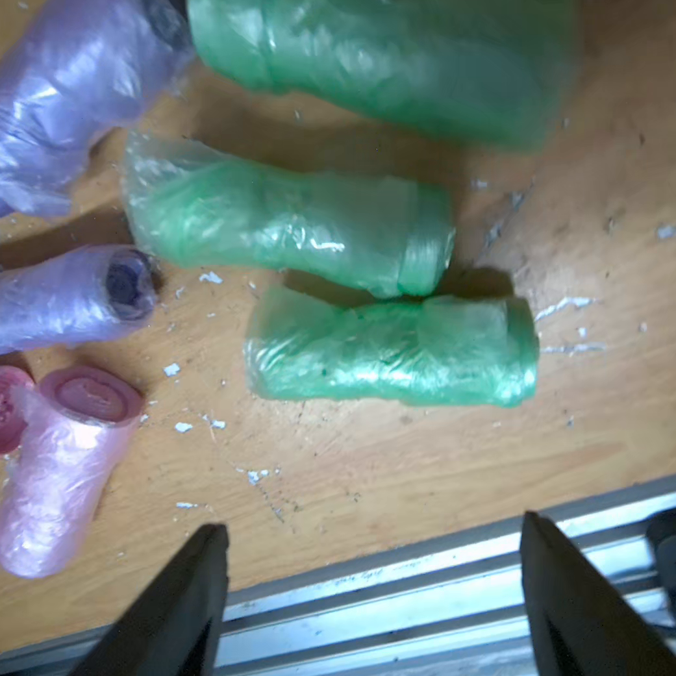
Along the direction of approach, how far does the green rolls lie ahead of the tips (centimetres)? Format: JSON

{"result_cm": 7.8}

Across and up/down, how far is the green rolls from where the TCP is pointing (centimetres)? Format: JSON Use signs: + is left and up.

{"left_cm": 2.8, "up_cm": 4.2}

